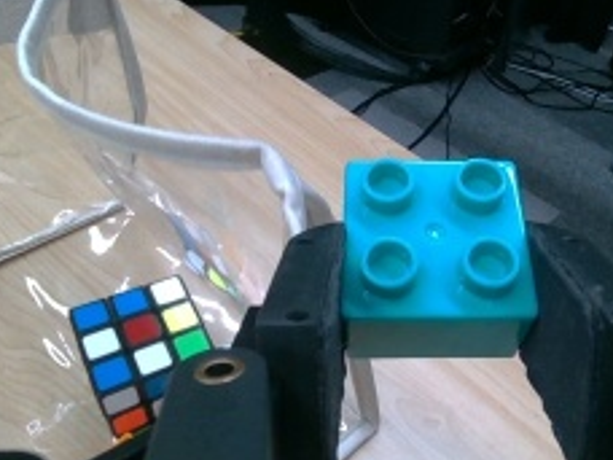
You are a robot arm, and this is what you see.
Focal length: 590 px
Q: Between pixel (361, 447) and the turquoise block seen at (436, 259), how far is it? Reply in plain English.
A: ~25.0 centimeters
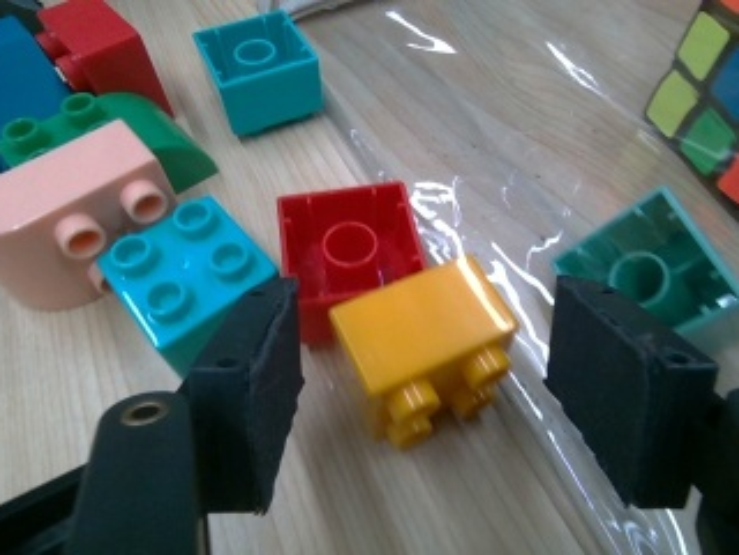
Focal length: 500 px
Q: Between the yellow brick seen at (428, 343) and the red brick seen at (347, 241), how far is it? Reply in plain English.
A: ~3.9 centimeters
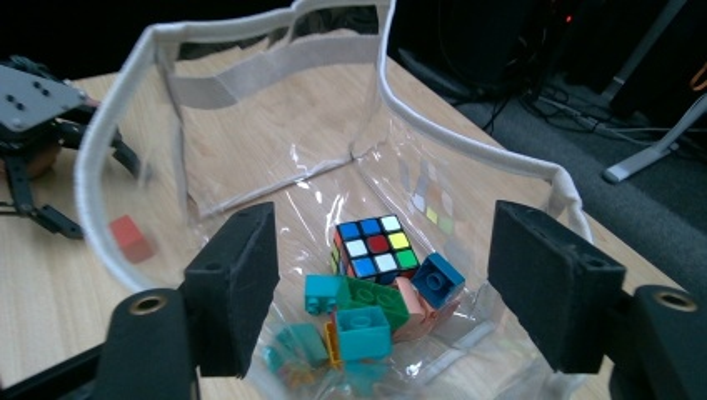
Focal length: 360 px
Q: Between the blue brick seen at (437, 280) and pixel (602, 349), how far is it? Reply in plain English.
A: ~21.8 centimeters
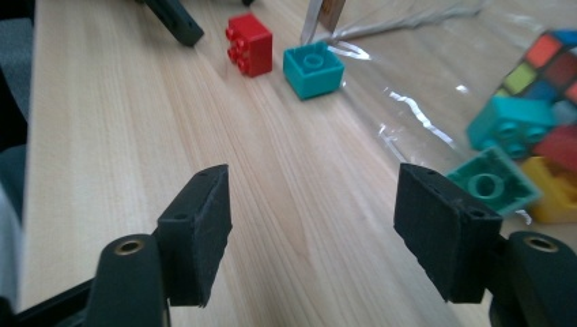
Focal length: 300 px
Q: Between the red brick seen at (248, 45) and the green brick seen at (491, 184), how far is it? Reply in plain English.
A: ~16.8 centimeters
